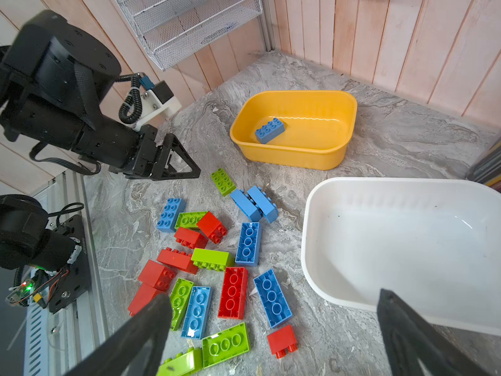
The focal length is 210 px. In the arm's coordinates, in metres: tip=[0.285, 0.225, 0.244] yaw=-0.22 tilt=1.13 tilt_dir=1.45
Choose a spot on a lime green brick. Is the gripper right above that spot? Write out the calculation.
Lime green brick: pixel (180, 294)
Going straight down, the gripper lands at: (308, 336)
Gap right in the picture ≈ -0.194 m
Gap up in the picture ≈ 0.057 m
Picture right, in the arm's axes = (cos(yaw), sin(yaw)) = (cos(-0.22), sin(-0.22)) = (0.976, -0.218)
Picture up, in the arm's axes = (-sin(yaw), cos(yaw)) = (0.218, 0.976)
Move = gap right × picture right + gap up × picture up = -0.194 × (0.976, -0.218) + 0.057 × (0.218, 0.976) = (-0.177, 0.098) m
Target = tip + move = (0.285, 0.225) + (-0.177, 0.098) = (0.108, 0.323) m
Length of the move = √((-0.177)² + 0.098²) = 0.202 m
Lined up (within 0.02 m)? 0.202 ≥ 0.02, so no
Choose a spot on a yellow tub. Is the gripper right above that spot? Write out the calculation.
Yellow tub: pixel (317, 114)
Going straight down, the gripper lands at: (308, 336)
Gap right in the picture ≈ 0.071 m
Gap up in the picture ≈ 0.392 m
Picture right, in the arm's axes = (cos(yaw), sin(yaw)) = (cos(-0.22), sin(-0.22)) = (0.976, -0.218)
Picture up, in the arm's axes = (-sin(yaw), cos(yaw)) = (0.218, 0.976)
Move = gap right × picture right + gap up × picture up = 0.071 × (0.976, -0.218) + 0.392 × (0.218, 0.976) = (0.155, 0.367) m
Target = tip + move = (0.285, 0.225) + (0.155, 0.367) = (0.440, 0.592) m
Length of the move = √(0.155² + 0.367²) = 0.398 m
Lined up (within 0.02 m)? 0.398 ≥ 0.02, so no
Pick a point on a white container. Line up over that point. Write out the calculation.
White container: pixel (436, 240)
Going straight down, the gripper lands at: (308, 336)
Gap right in the picture ≈ 0.195 m
Gap up in the picture ≈ 0.100 m
Picture right, in the arm's axes = (cos(yaw), sin(yaw)) = (cos(-0.22), sin(-0.22)) = (0.976, -0.218)
Picture up, in the arm's axes = (-sin(yaw), cos(yaw)) = (0.218, 0.976)
Move = gap right × picture right + gap up × picture up = 0.195 × (0.976, -0.218) + 0.100 × (0.218, 0.976) = (0.212, 0.055) m
Target = tip + move = (0.285, 0.225) + (0.212, 0.055) = (0.497, 0.280) m
Length of the move = √(0.212² + 0.055²) = 0.219 m
Lined up already (within 0.02 m)? 0.219 ≥ 0.02, so no
